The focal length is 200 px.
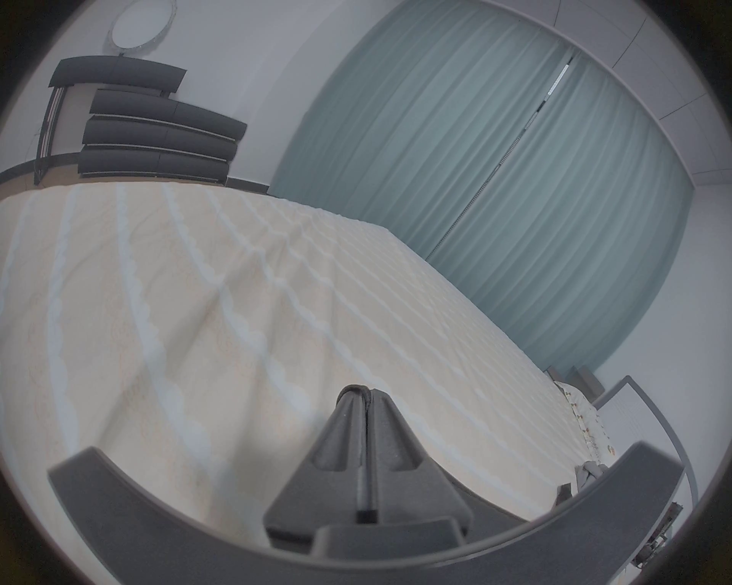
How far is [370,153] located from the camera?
125.7 cm

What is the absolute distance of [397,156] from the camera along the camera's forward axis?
1.18 meters

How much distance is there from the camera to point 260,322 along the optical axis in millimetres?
166

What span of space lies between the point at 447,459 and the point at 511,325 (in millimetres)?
1377

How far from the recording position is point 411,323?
0.34 metres

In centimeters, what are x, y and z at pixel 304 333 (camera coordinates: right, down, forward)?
(-6.1, 3.9, 18.9)

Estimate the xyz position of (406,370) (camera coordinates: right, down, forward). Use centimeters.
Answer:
(5.1, 9.6, 23.6)

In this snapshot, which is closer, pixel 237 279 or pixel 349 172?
pixel 237 279

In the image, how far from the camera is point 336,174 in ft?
4.61

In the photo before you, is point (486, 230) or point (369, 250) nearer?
point (369, 250)

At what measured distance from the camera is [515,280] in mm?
1099

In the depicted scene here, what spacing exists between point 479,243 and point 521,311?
0.55 metres

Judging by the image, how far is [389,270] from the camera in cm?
50.4

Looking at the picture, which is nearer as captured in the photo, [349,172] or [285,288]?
[285,288]

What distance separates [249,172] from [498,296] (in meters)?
2.25

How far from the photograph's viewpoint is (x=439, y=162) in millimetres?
1094

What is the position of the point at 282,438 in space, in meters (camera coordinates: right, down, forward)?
(-0.054, 0.095, 0.105)

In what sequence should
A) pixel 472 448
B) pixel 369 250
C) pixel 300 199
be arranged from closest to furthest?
1. pixel 472 448
2. pixel 369 250
3. pixel 300 199

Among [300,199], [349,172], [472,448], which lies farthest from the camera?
[300,199]

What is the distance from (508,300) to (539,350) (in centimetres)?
50.4

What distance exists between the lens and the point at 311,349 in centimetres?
17.8

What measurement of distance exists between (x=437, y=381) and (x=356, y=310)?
152 millimetres

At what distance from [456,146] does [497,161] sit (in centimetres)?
27.9
